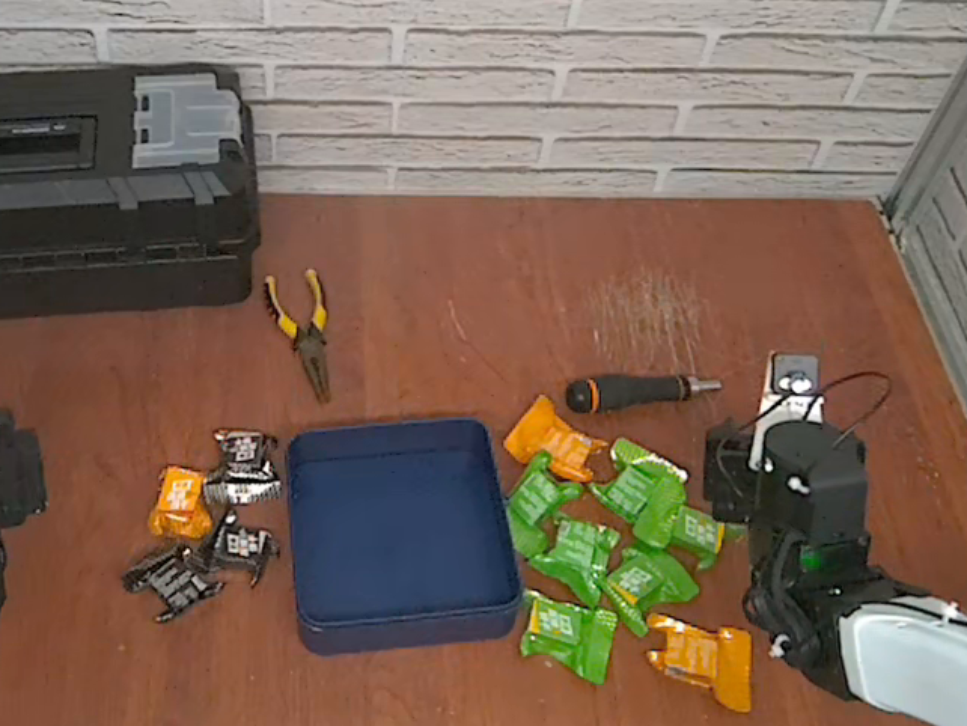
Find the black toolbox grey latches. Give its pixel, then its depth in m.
(62, 189), 0.999 m
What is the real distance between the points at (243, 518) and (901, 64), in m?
0.819
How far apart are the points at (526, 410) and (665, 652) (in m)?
0.251
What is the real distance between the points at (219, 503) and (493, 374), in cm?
30.6
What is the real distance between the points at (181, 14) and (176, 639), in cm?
59.8
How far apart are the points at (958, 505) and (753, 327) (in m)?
0.247
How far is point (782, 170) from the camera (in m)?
1.246
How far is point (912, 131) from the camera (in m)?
1.198
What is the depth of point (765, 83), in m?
1.153
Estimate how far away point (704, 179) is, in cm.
126.1
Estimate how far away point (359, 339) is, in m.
1.110
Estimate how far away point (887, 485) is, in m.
1.009
